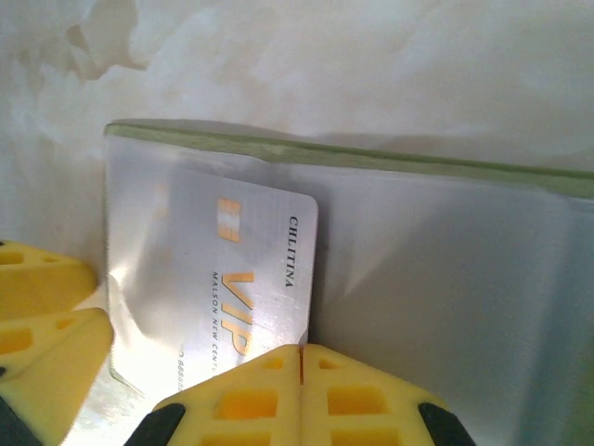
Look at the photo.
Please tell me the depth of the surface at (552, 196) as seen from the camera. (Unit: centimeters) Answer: The surface at (552, 196) is at a depth of 7.4 cm.
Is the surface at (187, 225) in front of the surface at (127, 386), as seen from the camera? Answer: yes
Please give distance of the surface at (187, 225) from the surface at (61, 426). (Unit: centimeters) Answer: The estimated distance from the surface at (61, 426) to the surface at (187, 225) is 7.2 cm.
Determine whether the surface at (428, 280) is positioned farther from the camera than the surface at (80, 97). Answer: no
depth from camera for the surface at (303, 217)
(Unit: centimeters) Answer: The range from the camera to the surface at (303, 217) is 9.6 cm.
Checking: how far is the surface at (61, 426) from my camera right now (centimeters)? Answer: In camera coordinates, the surface at (61, 426) has a depth of 11.0 cm.
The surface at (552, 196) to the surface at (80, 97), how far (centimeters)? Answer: From the surface at (552, 196) to the surface at (80, 97) it is 15.8 cm.
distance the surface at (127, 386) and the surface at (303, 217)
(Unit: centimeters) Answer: From the surface at (127, 386) to the surface at (303, 217) it is 11.7 cm.
